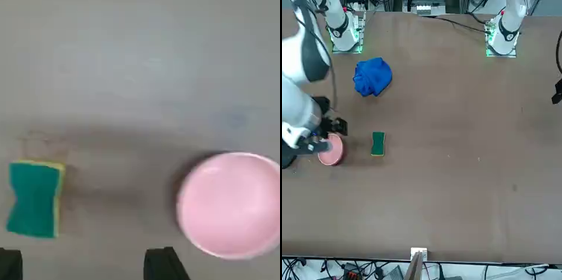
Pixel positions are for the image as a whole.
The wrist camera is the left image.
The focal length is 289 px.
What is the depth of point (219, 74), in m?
0.366
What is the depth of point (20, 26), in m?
0.365
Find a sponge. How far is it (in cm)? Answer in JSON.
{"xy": [35, 199], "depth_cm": 39.4}
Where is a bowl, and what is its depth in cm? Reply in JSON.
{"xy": [237, 205], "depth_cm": 38.6}
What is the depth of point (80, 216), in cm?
42.0
